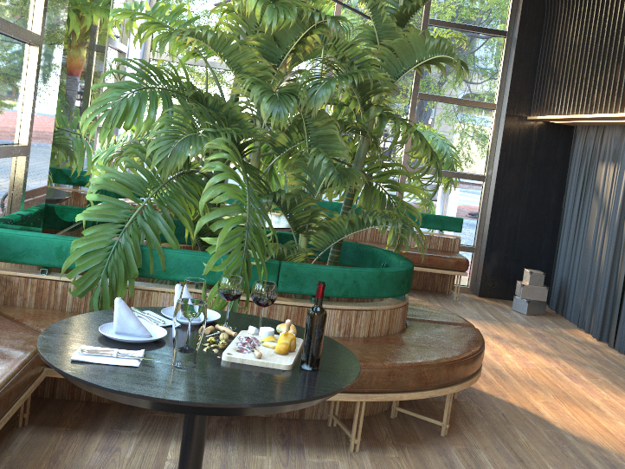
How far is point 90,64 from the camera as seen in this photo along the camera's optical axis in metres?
4.66

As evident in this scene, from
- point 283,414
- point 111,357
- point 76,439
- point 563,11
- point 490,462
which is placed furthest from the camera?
point 563,11

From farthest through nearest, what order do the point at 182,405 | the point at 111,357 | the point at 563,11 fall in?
the point at 563,11 > the point at 111,357 > the point at 182,405

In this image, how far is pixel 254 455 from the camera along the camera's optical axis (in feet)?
12.3

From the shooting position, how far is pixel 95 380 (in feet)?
7.55

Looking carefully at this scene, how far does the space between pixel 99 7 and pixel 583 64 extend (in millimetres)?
4494

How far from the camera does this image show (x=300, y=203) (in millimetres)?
4566

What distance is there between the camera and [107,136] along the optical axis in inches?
160

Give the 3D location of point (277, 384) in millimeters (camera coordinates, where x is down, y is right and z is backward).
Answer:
(466, -107, -2454)

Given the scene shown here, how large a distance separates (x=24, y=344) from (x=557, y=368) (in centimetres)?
407

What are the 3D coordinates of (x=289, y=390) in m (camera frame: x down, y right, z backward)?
(0.48, -0.07, -2.41)

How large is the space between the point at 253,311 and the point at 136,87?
137cm

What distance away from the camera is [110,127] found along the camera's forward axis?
4.05 m

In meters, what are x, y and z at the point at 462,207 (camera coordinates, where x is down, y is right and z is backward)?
(-0.30, 1.70, -8.60)

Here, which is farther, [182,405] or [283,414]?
[283,414]

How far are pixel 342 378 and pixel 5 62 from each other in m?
2.57

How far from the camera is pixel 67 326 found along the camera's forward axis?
280 centimetres

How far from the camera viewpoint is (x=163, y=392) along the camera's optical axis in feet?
7.45

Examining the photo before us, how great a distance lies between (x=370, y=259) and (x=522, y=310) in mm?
3312

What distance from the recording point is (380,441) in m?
4.08

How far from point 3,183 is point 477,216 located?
18.8 ft

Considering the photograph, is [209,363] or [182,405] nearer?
[182,405]

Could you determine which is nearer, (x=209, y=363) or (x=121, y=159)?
(x=209, y=363)
